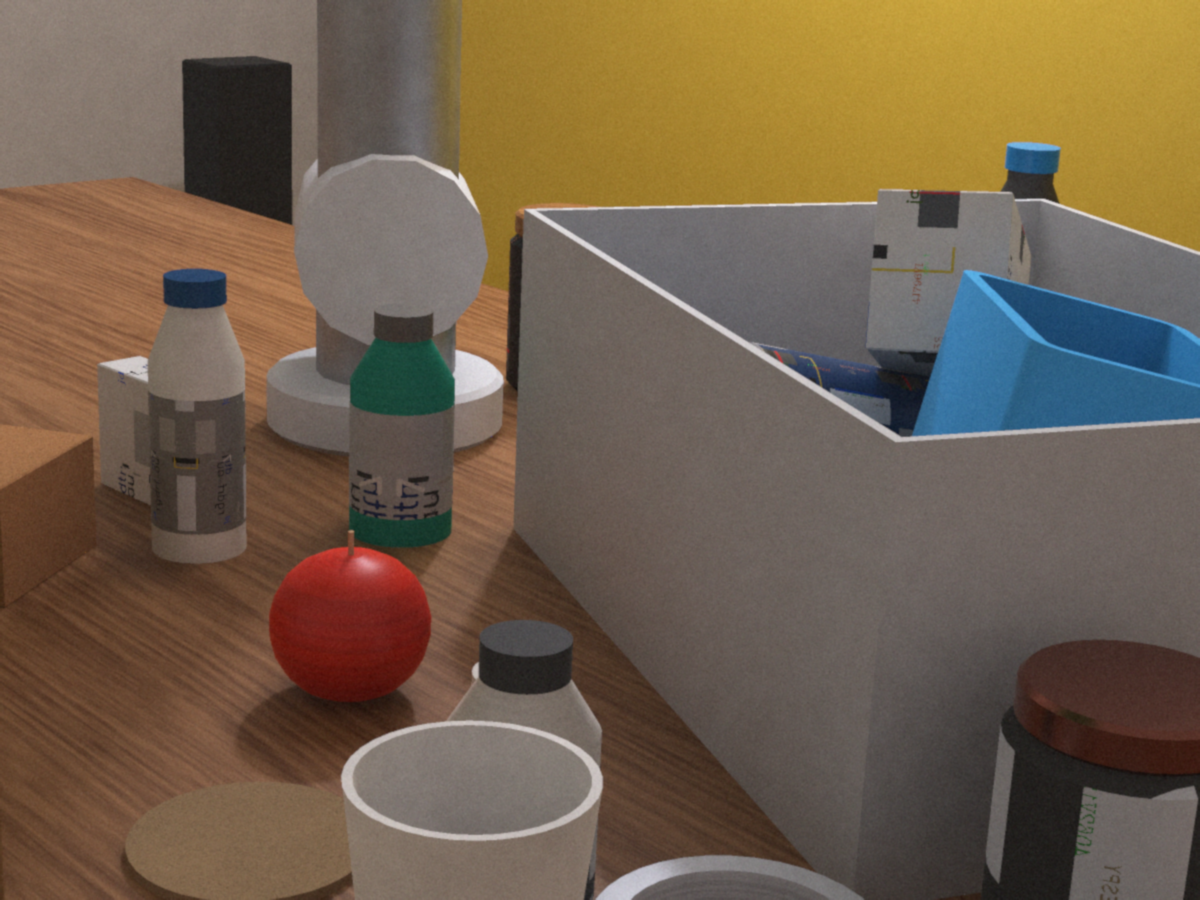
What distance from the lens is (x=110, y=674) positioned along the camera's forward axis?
84.2 centimetres

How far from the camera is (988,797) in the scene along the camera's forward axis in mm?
688

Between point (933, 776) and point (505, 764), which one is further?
point (933, 776)

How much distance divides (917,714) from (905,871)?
0.060 metres

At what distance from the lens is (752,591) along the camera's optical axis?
0.748m

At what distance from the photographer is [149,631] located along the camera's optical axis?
889mm

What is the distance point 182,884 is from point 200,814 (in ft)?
0.164

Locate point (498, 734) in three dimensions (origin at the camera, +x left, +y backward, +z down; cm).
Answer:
(3.0, -57.8, 8.3)

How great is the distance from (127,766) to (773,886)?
0.263 m

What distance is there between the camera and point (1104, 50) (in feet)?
4.710

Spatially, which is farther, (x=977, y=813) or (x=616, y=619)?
(x=616, y=619)

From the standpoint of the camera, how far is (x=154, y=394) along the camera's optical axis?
954mm

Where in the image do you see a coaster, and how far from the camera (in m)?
[243, 844], 0.700 m

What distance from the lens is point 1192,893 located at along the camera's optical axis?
0.602 meters

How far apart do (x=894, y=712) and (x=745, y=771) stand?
0.115m

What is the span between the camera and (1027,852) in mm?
615

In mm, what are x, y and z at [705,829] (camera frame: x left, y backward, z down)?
(-39, -735, 141)

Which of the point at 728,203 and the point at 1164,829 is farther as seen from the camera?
the point at 728,203
